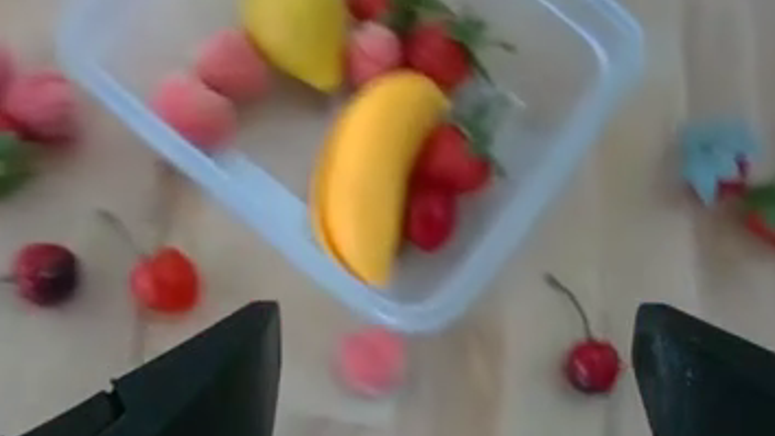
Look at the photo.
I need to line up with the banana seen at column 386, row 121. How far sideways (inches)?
Left 0.6 inches.
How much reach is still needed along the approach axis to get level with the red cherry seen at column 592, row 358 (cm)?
15.0 centimetres.
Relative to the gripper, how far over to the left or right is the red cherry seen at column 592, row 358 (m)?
Right 0.068 metres.
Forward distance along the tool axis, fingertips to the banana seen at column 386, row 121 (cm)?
18.2 centimetres.
